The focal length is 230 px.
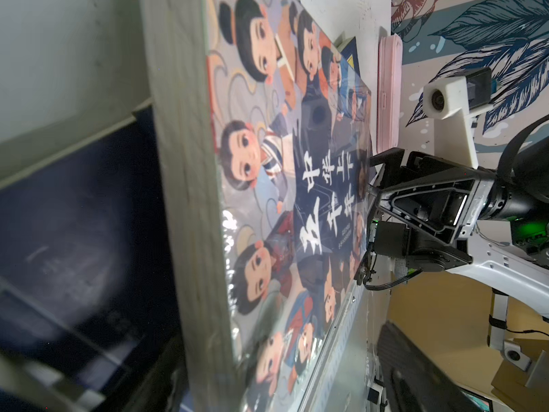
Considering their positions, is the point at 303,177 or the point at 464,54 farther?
the point at 464,54

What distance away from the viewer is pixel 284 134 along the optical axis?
0.330ft

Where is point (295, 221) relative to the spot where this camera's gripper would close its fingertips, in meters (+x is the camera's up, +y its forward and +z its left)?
(0.042, 0.019, -0.007)

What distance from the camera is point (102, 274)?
0.080 metres

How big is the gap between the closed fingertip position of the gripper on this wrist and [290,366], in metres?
0.034

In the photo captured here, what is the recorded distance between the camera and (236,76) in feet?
0.233

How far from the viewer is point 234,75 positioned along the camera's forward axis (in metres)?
0.070

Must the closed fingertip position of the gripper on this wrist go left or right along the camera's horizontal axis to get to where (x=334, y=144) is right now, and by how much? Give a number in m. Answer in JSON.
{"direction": "right", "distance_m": 0.039}

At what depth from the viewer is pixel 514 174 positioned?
23.4cm

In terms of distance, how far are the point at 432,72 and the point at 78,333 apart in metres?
0.705

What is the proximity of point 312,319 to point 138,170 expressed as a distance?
4.61 inches

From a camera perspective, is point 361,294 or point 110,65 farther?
point 361,294

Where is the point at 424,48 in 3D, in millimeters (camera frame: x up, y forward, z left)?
(339, 512, -347)

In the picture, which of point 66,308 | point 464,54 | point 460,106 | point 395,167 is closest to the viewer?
point 66,308

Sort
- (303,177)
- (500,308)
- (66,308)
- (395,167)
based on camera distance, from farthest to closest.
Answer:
(500,308)
(395,167)
(303,177)
(66,308)

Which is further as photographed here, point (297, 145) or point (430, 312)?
point (430, 312)

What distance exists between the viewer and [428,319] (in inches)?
37.07

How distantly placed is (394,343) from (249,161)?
0.252 ft

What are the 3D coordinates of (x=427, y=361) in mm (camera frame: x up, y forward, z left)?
(-45, 70, -47)

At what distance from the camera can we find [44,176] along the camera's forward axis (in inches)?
2.59

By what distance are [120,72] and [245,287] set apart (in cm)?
8.6

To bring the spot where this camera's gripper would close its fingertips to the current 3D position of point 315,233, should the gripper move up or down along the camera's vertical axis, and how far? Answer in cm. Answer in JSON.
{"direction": "up", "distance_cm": 3.4}

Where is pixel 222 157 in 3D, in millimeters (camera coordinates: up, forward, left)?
(13, 68, 15)

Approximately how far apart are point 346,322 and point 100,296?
0.371 metres

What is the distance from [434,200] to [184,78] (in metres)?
0.233

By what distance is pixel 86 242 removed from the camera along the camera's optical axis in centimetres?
7.5

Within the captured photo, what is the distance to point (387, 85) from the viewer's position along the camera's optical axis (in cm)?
41.5
